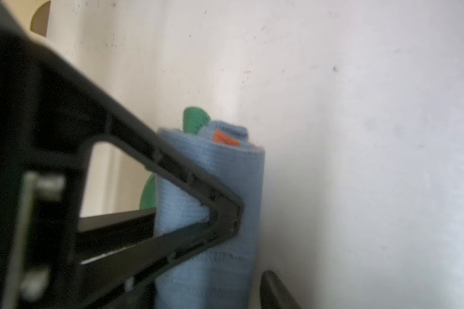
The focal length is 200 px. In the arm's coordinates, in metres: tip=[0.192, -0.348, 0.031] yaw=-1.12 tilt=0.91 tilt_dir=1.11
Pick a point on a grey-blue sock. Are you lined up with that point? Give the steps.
Grey-blue sock: at (200, 278)
Where the gripper would land, going straight down: (206, 284)
Offset right in the image ≈ 0.009 m, after correcting for the viewing angle (in raw pixels, the point is left of the landing spot)
Offset up in the image ≈ 0.007 m
Image right, in the arm's axes = (cos(yaw), sin(yaw)) = (cos(-1.12), sin(-1.12)) = (0.436, -0.900)
Image up, in the arm's axes = (-sin(yaw), cos(yaw)) = (0.900, 0.436)
Move = offset right * image right + offset up * image up = 0.009 * (0.436, -0.900) + 0.007 * (0.900, 0.436) = (0.010, -0.005) m
Target = tip + move = (0.192, -0.348) + (0.010, -0.005) = (0.202, -0.353) m
Distance to move = sqrt(0.010^2 + (-0.005)^2) = 0.011 m
Lined up (within 0.02 m)? 0.011 < 0.02, so yes
